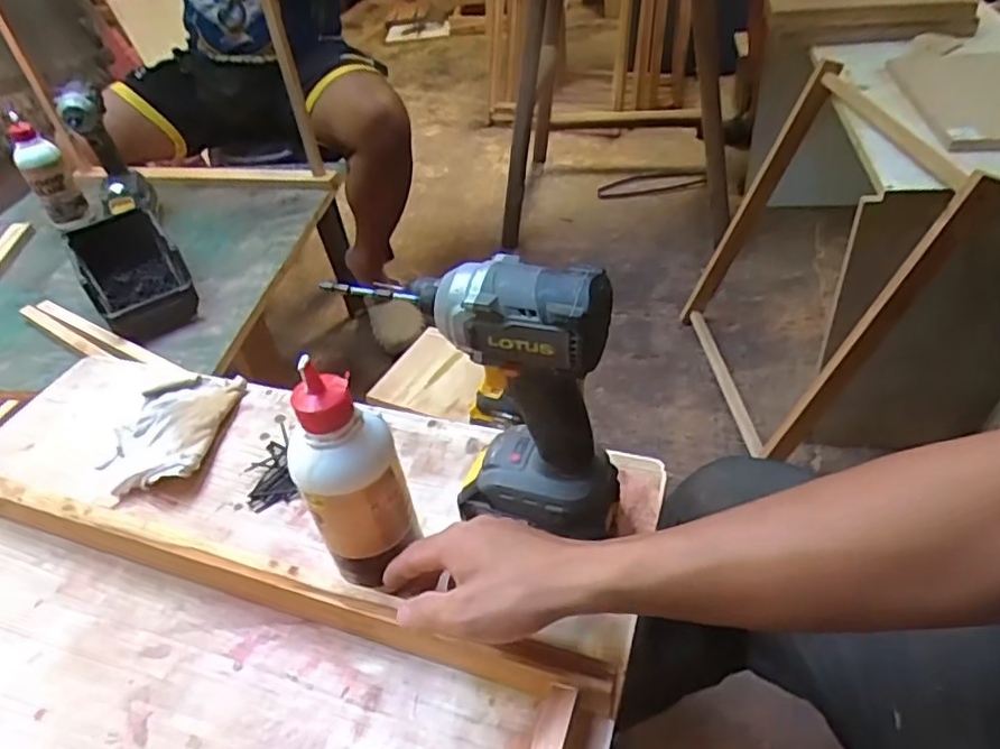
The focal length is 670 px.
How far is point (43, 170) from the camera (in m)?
1.18
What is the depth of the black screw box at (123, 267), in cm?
100.1
